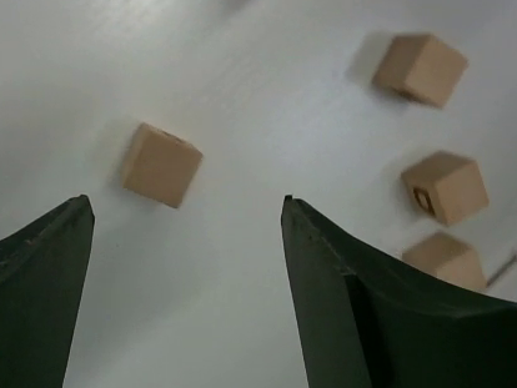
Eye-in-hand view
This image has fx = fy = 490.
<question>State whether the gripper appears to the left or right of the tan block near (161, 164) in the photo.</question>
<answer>right</answer>
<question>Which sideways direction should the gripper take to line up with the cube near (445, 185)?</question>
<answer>right</answer>
